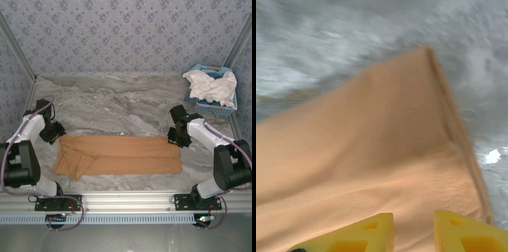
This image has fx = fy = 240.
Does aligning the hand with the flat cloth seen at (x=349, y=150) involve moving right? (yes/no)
No.

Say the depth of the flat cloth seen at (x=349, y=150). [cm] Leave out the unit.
12.2

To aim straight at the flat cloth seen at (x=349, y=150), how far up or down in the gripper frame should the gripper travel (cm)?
up by 1.1

